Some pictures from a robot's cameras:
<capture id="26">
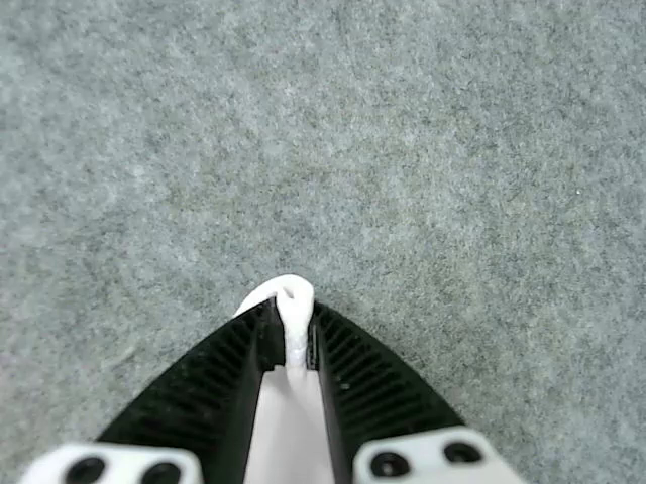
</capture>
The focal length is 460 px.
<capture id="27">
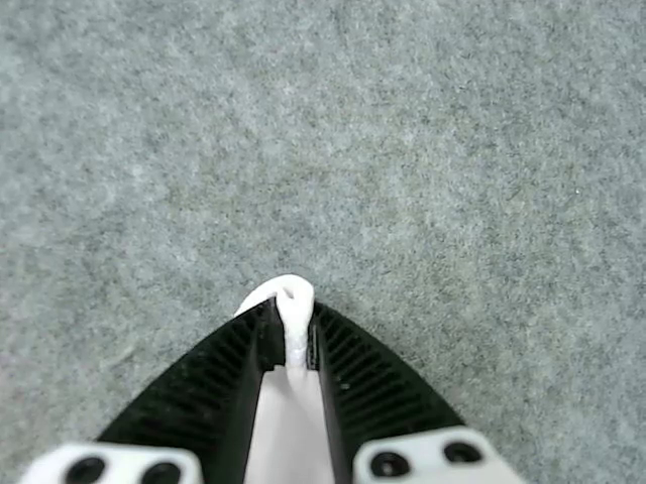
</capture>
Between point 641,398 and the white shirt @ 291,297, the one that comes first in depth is the white shirt @ 291,297.
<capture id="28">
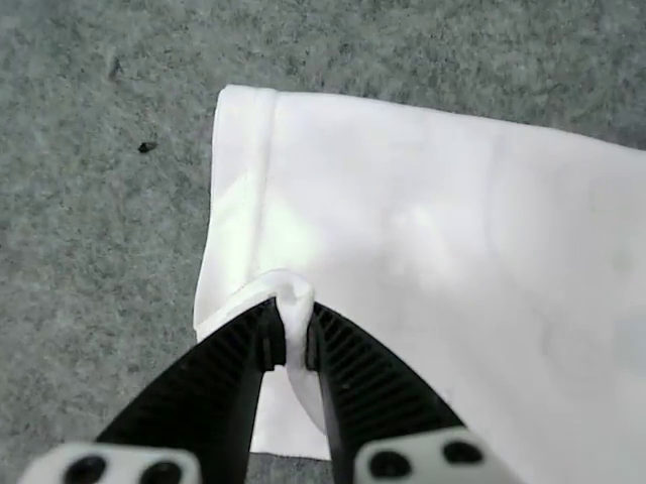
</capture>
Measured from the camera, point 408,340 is 0.168 m away.
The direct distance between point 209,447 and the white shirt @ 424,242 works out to 0.114 m.
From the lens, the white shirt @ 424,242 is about 0.170 m away.
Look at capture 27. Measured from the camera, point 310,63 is 0.162 m away.
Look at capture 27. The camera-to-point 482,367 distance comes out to 0.160 m.
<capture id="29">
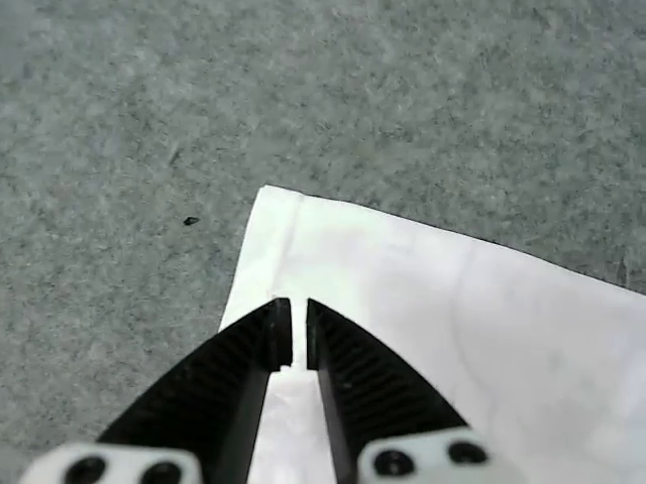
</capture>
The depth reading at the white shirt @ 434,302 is 0.205 m.
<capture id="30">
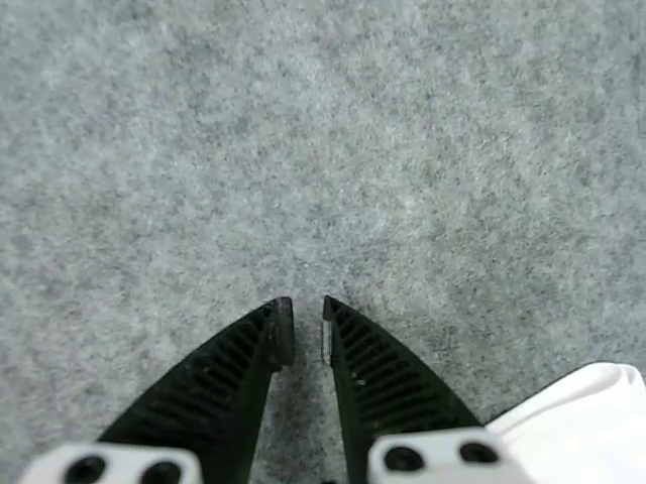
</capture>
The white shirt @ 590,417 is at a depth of 0.141 m.
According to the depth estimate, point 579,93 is 0.148 m from the camera.
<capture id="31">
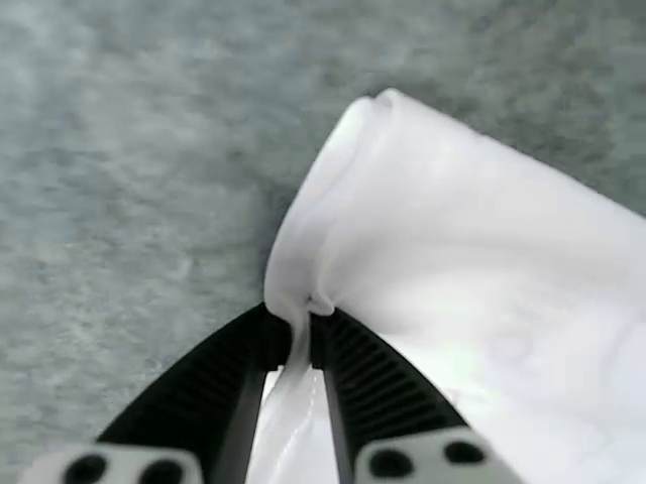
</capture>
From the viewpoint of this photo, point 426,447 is 0.076 m away.
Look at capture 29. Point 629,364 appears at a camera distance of 0.200 m.
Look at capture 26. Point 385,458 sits 0.072 m from the camera.
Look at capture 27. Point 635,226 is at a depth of 0.181 m.
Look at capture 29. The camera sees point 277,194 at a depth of 0.213 m.
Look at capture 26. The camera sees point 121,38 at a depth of 0.149 m.
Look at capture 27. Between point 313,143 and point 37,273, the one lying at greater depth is point 313,143.
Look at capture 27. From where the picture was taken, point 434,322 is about 0.158 m away.
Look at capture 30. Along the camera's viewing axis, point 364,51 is 0.136 m out.
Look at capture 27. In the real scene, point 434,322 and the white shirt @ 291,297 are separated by 0.054 m, point to point.
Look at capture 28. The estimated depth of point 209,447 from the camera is 0.079 m.
